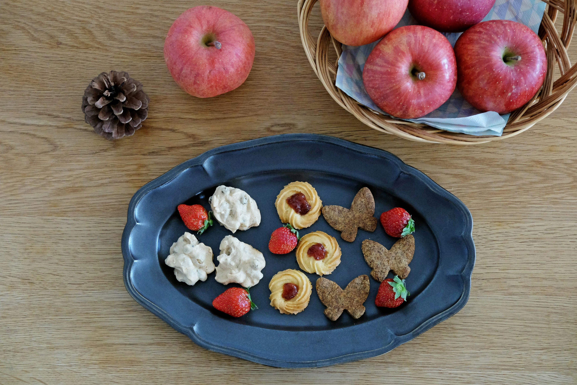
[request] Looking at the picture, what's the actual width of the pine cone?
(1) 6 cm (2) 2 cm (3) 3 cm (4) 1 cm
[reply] 1
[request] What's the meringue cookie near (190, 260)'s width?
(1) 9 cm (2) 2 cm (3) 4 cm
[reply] 3
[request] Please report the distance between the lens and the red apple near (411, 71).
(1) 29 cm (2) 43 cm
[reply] 2
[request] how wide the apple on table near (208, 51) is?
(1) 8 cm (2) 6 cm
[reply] 1
